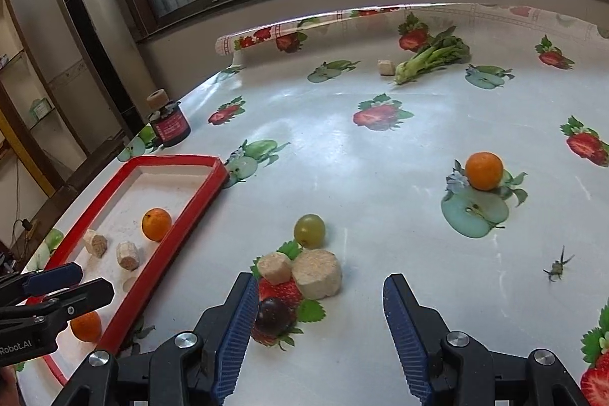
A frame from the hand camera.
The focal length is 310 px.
Which would be the incorrect pick if the instruction was 'take the one on the left in this view', the small orange at (x=482, y=166) or the green fruit at (x=309, y=230)?

the small orange

One person says the beige chunk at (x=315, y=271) is left of the small orange at (x=482, y=166) in the camera view; another says right. Which word did the correct person use: right or left?

left

